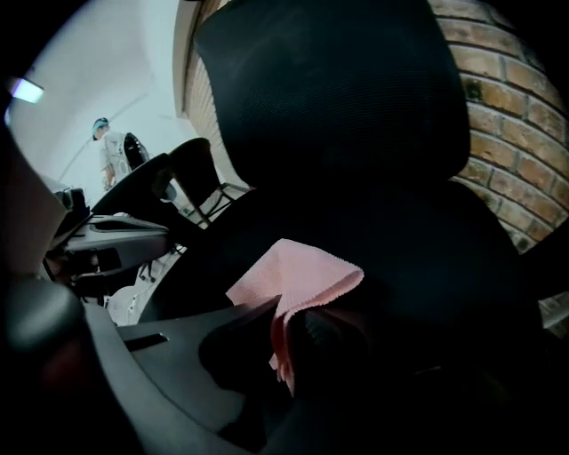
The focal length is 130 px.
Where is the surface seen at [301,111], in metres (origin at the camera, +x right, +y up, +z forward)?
(0.023, 0.197, 0.187)

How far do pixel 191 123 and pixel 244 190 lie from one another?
1.447 m

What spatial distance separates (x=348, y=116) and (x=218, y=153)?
1.851m

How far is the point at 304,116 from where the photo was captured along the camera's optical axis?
0.191 m

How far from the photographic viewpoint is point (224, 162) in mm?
1572

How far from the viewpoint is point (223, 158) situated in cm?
148.8

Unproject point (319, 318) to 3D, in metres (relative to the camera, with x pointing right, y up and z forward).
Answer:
(0.020, -0.058, 0.074)

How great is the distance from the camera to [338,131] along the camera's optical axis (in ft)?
0.608

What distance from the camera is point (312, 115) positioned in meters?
0.184

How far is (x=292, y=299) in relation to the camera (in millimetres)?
96

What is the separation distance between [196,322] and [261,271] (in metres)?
0.084

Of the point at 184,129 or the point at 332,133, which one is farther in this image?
the point at 184,129

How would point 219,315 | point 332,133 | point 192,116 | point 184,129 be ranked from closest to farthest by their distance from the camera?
point 219,315 < point 332,133 < point 192,116 < point 184,129

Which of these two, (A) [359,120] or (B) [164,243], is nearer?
(B) [164,243]

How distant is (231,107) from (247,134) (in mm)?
67

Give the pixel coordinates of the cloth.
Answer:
(298, 279)

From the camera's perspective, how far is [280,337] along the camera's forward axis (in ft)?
0.298

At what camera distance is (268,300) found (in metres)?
0.095
